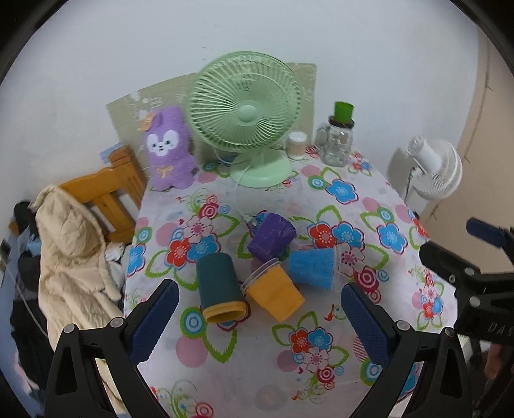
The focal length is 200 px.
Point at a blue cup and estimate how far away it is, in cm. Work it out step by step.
Location: (313, 265)
Edge pixels: (309, 249), (309, 285)
Size in pixels = 285 − 249 = 36 px
True size ≈ 5.7 cm
Depth = focal length × true size / size in pixels = 200 × 5.7 / 36 = 31.7 cm
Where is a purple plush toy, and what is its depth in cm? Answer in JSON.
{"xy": [169, 151], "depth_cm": 44.1}
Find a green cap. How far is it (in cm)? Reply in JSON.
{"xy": [343, 112], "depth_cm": 41.5}
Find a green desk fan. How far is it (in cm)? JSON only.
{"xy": [247, 119], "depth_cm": 31.2}
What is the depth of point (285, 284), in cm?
27.2
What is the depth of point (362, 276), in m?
0.325
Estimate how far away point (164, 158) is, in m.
0.446
